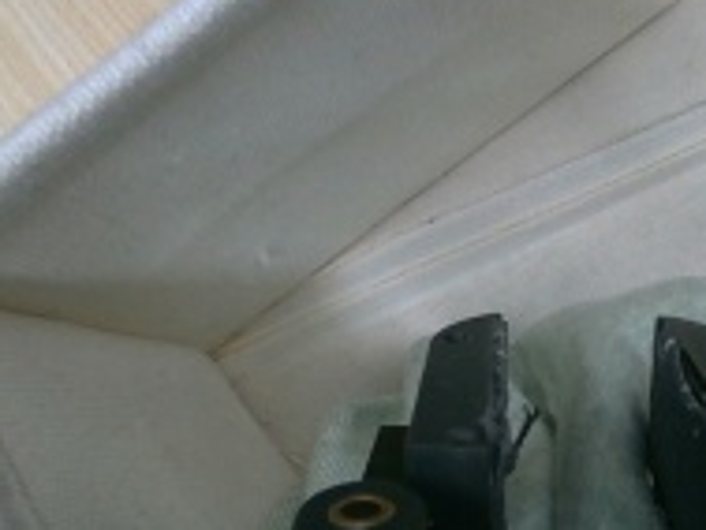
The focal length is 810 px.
Prompt: Find the distance between the surface at (681, 348) and the camera. [m] No need to be exact.
Response: 0.09

Prompt: distance camera the surface at (181, 76)
[m] No need to be exact.
Response: 0.09

Prompt: Straight-line distance, the surface at (394, 106) to the surface at (457, 274) in m? No need to be exact.
Response: 0.05

Prompt: is the surface at (252, 169) nearer to camera compared to the surface at (453, 498)
Yes or no?
Response: No.

Prompt: The surface at (412, 113) is how far from the camera in m? No need to be exact.
Response: 0.14

Prompt: distance from camera to the surface at (394, 106) in m? No need to be exact.
Response: 0.13

Prompt: Guess how far the surface at (457, 274) is from the lens. [m] No need to be exact.
Response: 0.17

Prompt: Kindly provide the distance between the surface at (412, 113) and the surface at (181, 76). [m] No need to be exact.
Response: 0.05

